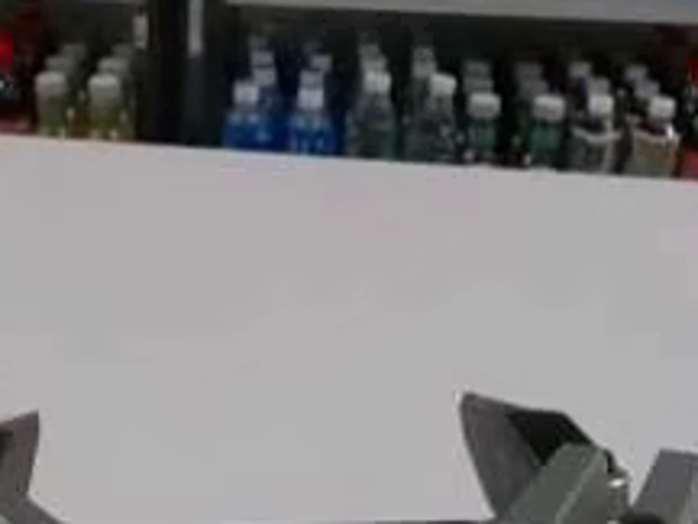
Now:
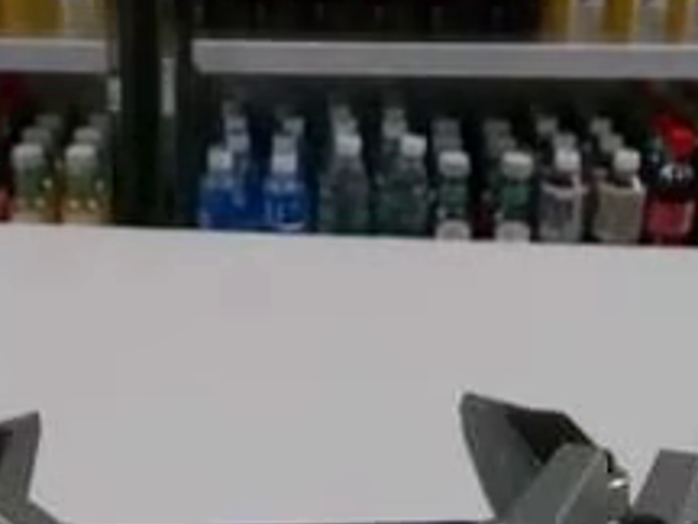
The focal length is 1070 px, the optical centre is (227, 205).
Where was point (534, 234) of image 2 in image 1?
[567, 177]
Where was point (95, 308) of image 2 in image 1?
[116, 221]
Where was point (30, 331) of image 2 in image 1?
[50, 241]
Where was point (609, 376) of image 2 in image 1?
[645, 306]
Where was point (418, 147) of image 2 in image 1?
[448, 87]
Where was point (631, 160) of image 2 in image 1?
[666, 107]
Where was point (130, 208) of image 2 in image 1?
[153, 139]
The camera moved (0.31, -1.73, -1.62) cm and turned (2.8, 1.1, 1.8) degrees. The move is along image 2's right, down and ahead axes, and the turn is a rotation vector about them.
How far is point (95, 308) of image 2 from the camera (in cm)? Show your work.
Same point in image 1: (116, 221)
Lens distortion: small
Corrected for the turn = (116, 221) rotated by (-2.8, -1.1, -1.8) degrees = (96, 277)
Shift in y = 277 - 308 = -31 px
Pixels from centre = 277 - 205 = 72 px
Depth = (focal length · move down - pixels from centre · move ahead) / shift = (1070 · (-1.73) - 72 · (-1.62)) / (-31) = (-1851.1 - (-116.64)) / (-31) = -1734.46 / (-31) = 56.0 cm
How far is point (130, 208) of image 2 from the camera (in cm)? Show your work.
Same point in image 1: (153, 139)
Lens distortion: small
Corrected for the turn = (153, 139) rotated by (-2.8, -1.1, -1.8) degrees = (131, 194)
Shift in y = 194 - 208 = -14 px
Pixels from centre = 194 - 205 = -11 px
Depth = (focal length · move down - pixels from centre · move ahead) / shift = (1070 · (-1.73) - (-11) · (-1.62)) / (-14) = (-1851.1 - 17.82) / (-14) = -1868.92 / (-14) = 133.5 cm
